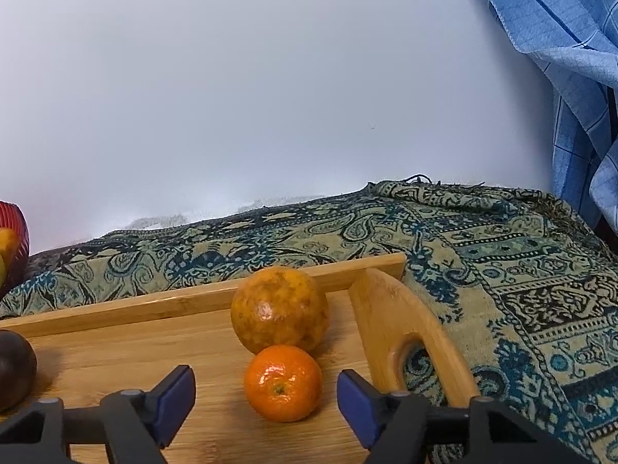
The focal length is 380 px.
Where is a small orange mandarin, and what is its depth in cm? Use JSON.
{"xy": [282, 383], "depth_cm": 16.2}
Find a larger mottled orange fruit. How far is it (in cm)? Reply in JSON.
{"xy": [280, 309], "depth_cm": 18.7}
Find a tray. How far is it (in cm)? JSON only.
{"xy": [118, 345], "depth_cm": 25.2}
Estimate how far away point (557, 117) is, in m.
0.38
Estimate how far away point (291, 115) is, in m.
0.47
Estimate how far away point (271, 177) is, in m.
0.52
